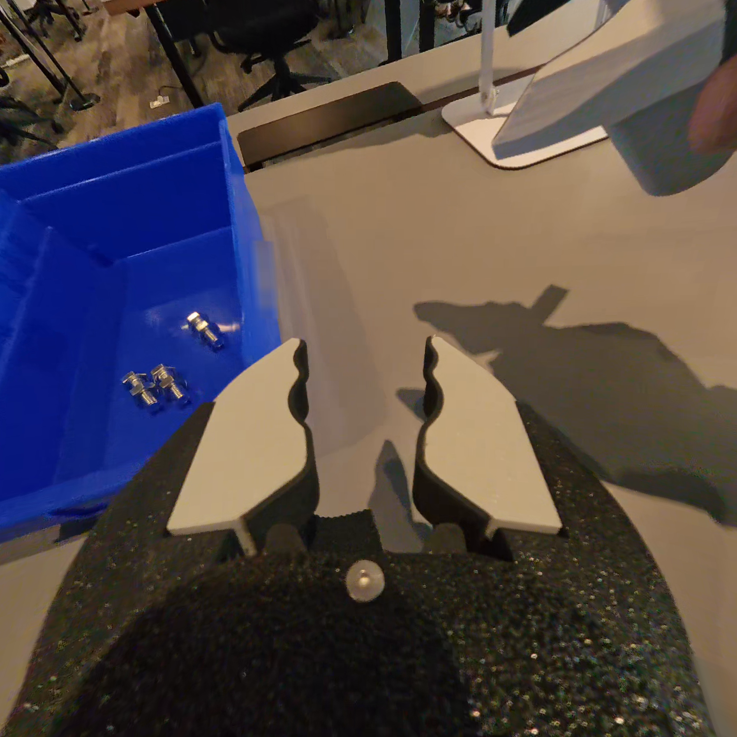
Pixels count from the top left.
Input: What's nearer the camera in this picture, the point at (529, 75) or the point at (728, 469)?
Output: point at (728, 469)
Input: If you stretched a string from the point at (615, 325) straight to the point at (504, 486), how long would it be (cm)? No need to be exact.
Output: 24
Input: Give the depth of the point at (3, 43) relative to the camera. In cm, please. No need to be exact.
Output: 398
